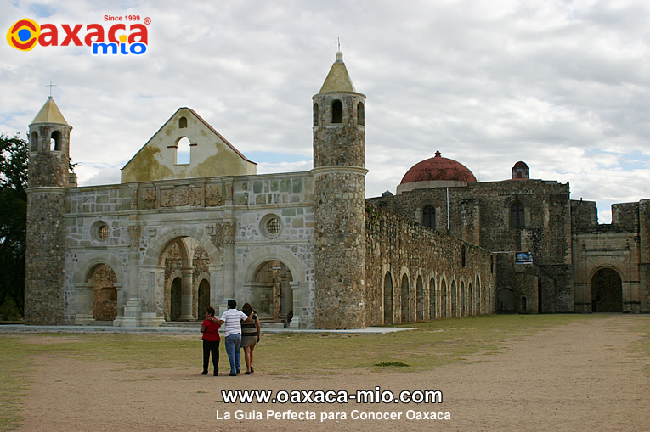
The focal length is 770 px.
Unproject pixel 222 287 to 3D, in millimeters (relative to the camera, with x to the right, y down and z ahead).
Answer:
(-3370, 2339, 25150)

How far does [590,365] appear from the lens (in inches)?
491

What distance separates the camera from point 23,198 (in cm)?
3275

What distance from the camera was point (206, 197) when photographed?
84.5ft

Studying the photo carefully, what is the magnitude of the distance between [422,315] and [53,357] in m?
20.9

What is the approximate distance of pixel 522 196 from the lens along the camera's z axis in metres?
55.0

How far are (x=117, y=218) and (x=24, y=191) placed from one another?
8.19 meters

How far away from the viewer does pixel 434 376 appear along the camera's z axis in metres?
11.1

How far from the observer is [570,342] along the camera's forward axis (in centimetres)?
1825

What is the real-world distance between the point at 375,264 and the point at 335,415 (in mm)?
18548

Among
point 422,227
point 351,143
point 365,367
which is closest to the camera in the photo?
point 365,367

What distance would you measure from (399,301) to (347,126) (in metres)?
8.80

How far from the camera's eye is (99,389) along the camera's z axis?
10066mm

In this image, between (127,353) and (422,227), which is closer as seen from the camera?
(127,353)

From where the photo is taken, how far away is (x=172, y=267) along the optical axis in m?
30.9

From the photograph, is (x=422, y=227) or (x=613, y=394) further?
(x=422, y=227)

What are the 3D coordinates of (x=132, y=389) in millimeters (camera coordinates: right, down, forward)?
(-2514, 2270, 10038)

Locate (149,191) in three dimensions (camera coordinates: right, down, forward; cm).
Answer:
(-606, -85, 2655)

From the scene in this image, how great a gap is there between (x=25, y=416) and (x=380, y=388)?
4.22m

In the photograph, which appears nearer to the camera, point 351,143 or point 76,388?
point 76,388

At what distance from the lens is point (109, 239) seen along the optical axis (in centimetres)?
2698

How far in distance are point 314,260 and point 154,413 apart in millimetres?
16185

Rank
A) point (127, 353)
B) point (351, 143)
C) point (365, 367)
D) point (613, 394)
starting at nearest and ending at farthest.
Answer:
point (613, 394) → point (365, 367) → point (127, 353) → point (351, 143)
